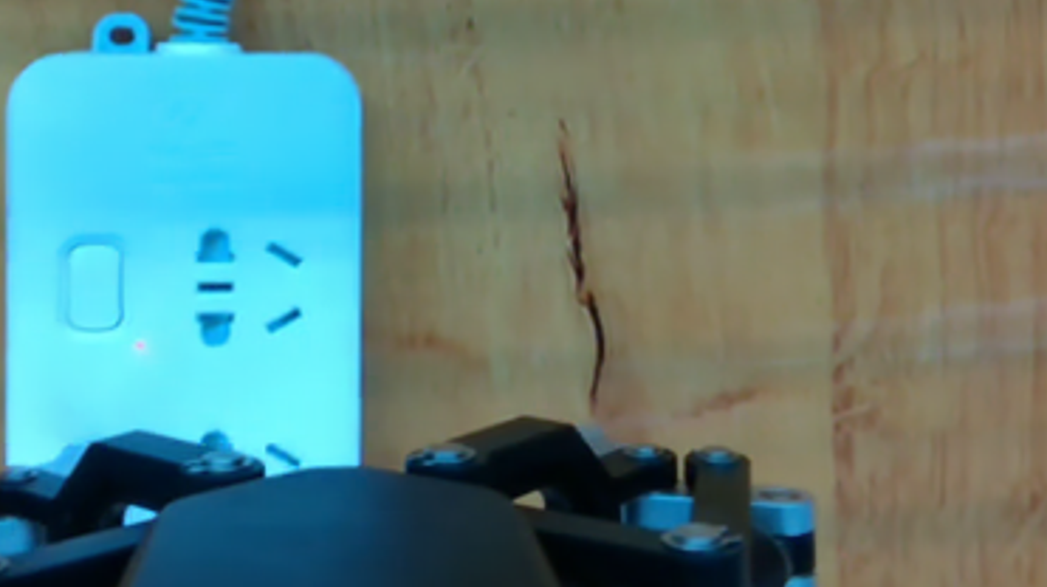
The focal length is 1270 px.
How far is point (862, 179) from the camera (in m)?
0.296
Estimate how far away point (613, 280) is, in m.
0.297
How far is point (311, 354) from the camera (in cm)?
26.5
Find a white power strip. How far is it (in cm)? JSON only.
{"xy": [184, 145], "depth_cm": 26.3}
